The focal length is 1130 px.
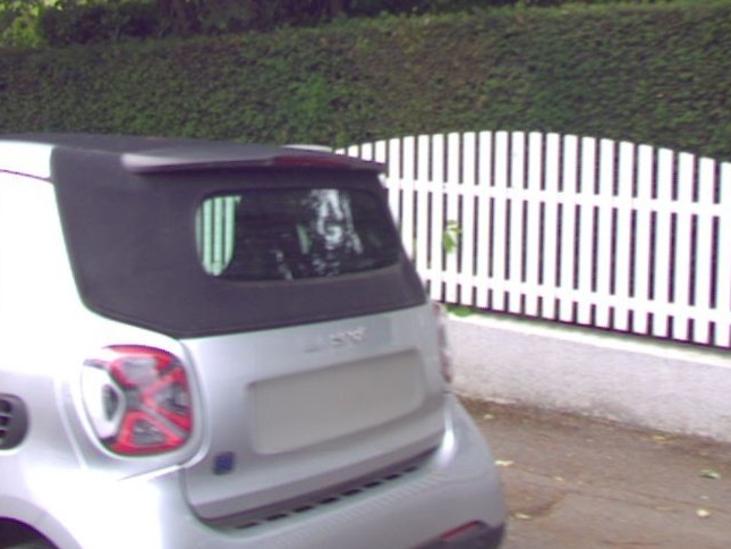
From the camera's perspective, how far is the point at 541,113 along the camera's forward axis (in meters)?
6.22

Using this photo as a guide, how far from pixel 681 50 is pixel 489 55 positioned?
1110 millimetres

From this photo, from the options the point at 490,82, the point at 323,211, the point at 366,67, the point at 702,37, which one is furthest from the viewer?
the point at 366,67

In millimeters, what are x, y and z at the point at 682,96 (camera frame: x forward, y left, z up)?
(5755, -1610, 882)

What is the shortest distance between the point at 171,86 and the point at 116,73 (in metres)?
0.64

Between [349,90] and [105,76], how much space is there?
2.46 meters

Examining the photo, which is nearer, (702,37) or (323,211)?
(323,211)

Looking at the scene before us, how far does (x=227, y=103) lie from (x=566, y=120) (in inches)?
104

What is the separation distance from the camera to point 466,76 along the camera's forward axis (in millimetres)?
6476

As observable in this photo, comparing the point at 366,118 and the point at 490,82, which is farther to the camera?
the point at 366,118

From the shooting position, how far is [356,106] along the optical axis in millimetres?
7017

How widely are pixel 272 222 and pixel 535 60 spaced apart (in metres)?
3.64

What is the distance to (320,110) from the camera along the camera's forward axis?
7172 mm

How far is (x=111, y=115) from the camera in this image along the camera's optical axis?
338 inches

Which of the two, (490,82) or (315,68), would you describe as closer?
(490,82)

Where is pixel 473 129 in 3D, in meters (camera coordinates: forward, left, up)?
(6.51, -0.62, 0.82)

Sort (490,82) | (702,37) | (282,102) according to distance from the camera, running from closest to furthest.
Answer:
1. (702,37)
2. (490,82)
3. (282,102)

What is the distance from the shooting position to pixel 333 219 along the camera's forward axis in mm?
3119

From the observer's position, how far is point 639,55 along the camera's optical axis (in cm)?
584

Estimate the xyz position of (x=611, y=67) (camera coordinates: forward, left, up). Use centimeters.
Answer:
(593, -129, 106)

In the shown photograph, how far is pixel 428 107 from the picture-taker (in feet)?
21.9

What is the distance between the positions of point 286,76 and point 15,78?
10.6 ft

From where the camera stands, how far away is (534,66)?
20.4 feet
